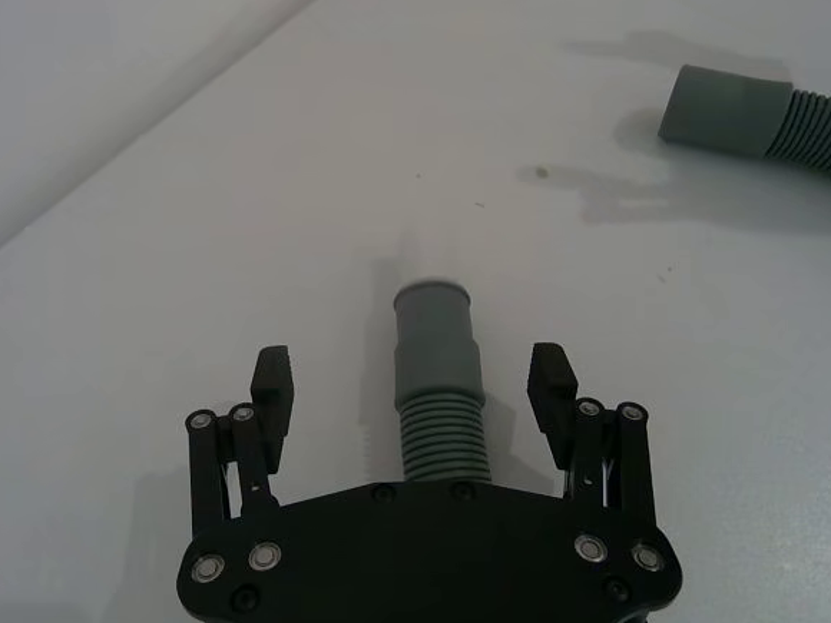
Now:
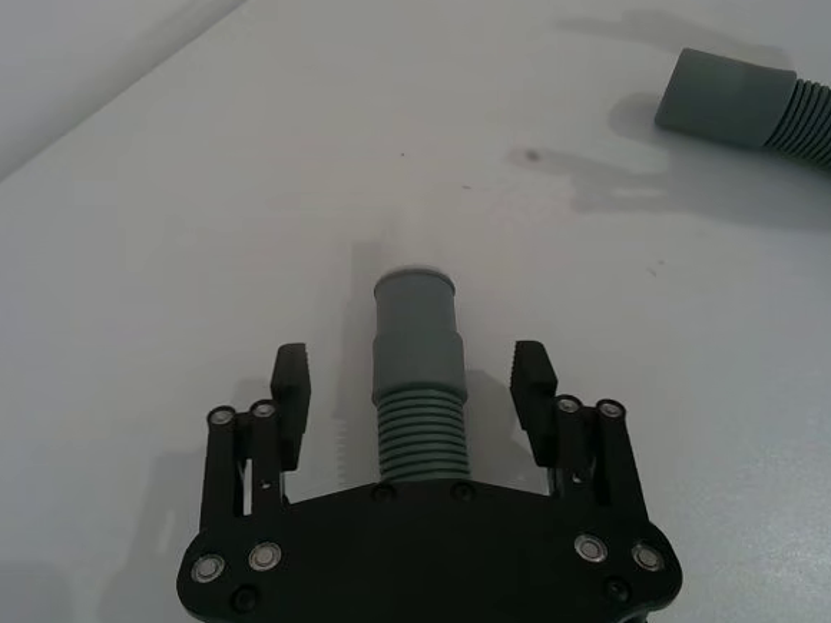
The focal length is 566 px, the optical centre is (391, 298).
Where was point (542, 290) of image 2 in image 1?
[554, 298]
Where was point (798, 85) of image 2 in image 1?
[795, 95]
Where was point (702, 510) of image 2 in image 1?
[718, 505]
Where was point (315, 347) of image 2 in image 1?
[339, 358]
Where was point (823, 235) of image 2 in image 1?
[830, 239]
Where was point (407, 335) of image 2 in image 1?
[426, 341]
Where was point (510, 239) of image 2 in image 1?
[523, 251]
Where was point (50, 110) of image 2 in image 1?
[86, 145]
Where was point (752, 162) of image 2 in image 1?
[757, 171]
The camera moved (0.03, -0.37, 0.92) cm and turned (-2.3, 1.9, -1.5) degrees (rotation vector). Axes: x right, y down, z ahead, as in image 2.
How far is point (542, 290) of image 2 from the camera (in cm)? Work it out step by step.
Match in image 1: (554, 298)
Lens distortion: small
With the camera's turn undone = (554, 298) rotated by (2.3, -1.9, 1.5) degrees = (534, 279)
Shift in y = 279 - 290 = -11 px
Pixels from centre = 279 - 298 = -19 px
Depth = (focal length × move down - pixels from centre × move ahead) / shift = (566 × (-0.37) - (-19) × 0.92) / (-11) = (-209.42 - (-17.48)) / (-11) = -191.94 / (-11) = 17.4 cm
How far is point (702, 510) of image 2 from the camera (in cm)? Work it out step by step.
Match in image 1: (718, 505)
Lens distortion: small
With the camera's turn undone = (718, 505) rotated by (2.3, -1.9, 1.5) degrees = (684, 484)
Shift in y = 484 - 510 = -26 px
Pixels from centre = 484 - 298 = 186 px
Depth = (focal length × move down - pixels from centre × move ahead) / shift = (566 × (-0.37) - 186 × 0.92) / (-26) = (-209.42 - 171.12) / (-26) = -380.54 / (-26) = 14.6 cm
